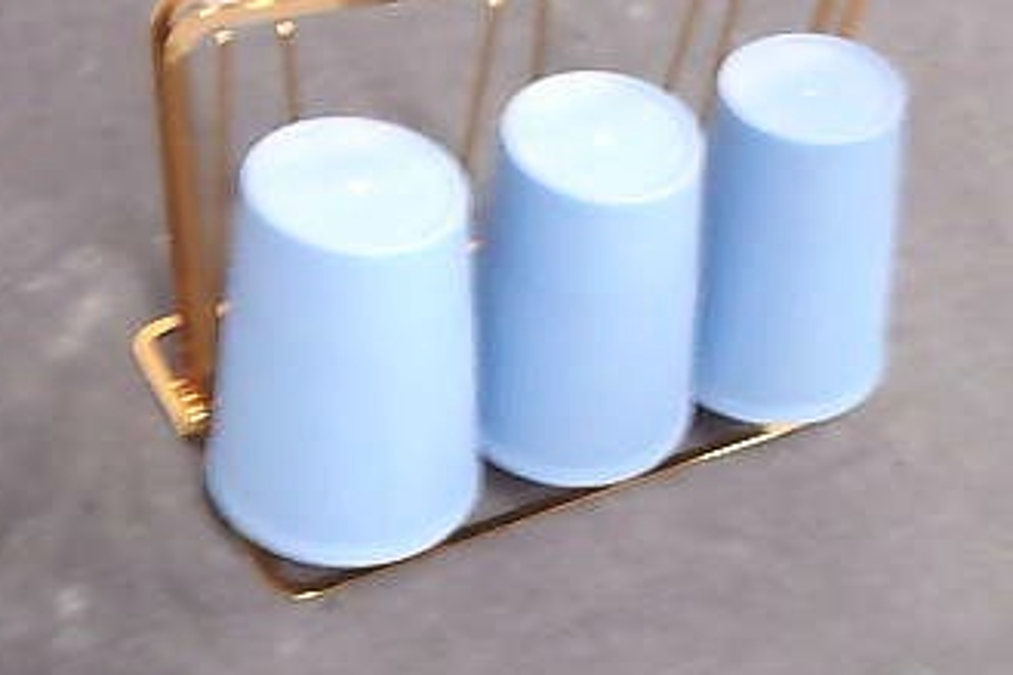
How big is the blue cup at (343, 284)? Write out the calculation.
Physical span ~ 12.8 cm
Opposite edges: (343, 118), (343, 565)
Span in pixels = 565 - 118 = 447 px
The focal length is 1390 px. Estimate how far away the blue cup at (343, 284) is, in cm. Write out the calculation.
Distance = focal length * physical span / span in pixels = 1390 * 12.8 / 447 = 39.8 cm
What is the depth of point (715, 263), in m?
0.456
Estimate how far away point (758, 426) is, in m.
0.542
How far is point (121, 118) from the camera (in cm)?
57.2
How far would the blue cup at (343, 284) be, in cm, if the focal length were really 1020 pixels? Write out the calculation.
Distance = focal length * physical span / span in pixels = 1020 * 12.8 / 447 = 29.2 cm
